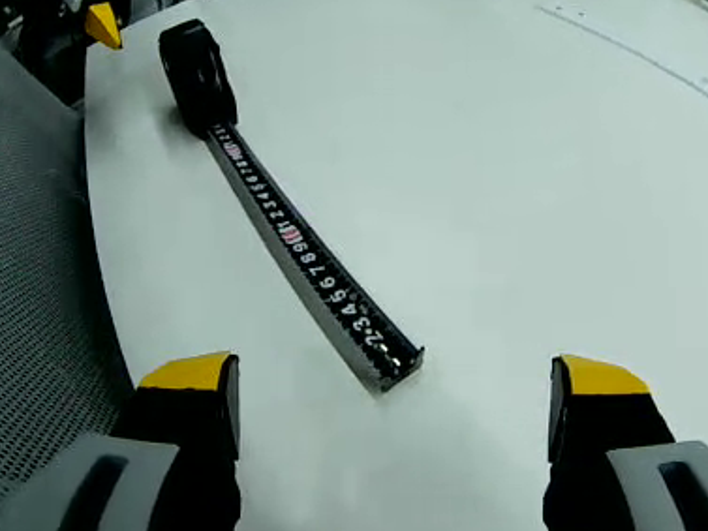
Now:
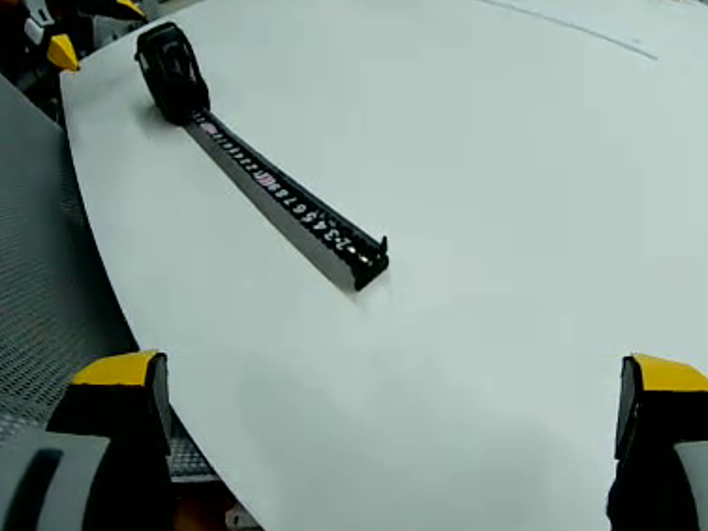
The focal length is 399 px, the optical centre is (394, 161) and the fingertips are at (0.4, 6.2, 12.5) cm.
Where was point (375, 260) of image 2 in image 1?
[408, 364]
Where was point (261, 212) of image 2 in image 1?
[283, 272]
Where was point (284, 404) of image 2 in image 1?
[293, 497]
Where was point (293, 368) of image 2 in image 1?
[306, 462]
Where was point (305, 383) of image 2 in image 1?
[317, 480]
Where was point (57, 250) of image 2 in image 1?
[56, 284]
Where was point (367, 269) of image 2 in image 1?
[396, 372]
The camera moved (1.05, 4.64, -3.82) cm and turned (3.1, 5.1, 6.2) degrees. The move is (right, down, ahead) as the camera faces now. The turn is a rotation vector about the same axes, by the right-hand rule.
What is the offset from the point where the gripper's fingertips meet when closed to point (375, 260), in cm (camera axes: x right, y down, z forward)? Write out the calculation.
In image 1: (408, 364)
Lens distortion: too large to triangulate
Depth ≈ 20.4 cm
Right of the camera = (x - centre x) · depth / focal length = (375 - 394) · 20.4 / 399 = -1.0 cm
Down from the camera = (y - centre y) · depth / focal length = (260 - 161) · 20.4 / 399 = 5.1 cm
From the fingertips = (right, down, depth) - fingertips = (-1.0, 5.1, 20.4) - (0.4, 6.2, 12.5) = (-1.4, -1.1, 7.9) cm
Between the fingers? no
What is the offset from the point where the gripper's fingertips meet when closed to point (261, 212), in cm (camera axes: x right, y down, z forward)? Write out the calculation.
In image 1: (283, 272)
Lens distortion: small
With the camera's turn undone = (283, 272) rotated by (-3.1, -5.1, -6.2) degrees = (256, 313)
Disparity in y = 313 - 212 = 101 px
Pixels from centre = 313 - 161 = 152 px
Depth = (focal length · move down - pixels from centre · move ahead) / disparity = (399 · 4.64 - 152 · (-3.82)) / 101 = (1851.36 - (-580.64)) / 101 = 2432 / 101 = 24.1 cm
Right of the camera ≈ -8.4 cm
Down from the camera ≈ 3.3 cm
From the fingertips = (right, down, depth) - fingertips = (-8.4, 3.3, 24.1) - (0.4, 6.2, 12.5) = (-8.8, -2.9, 11.6) cm
Between the fingers? no
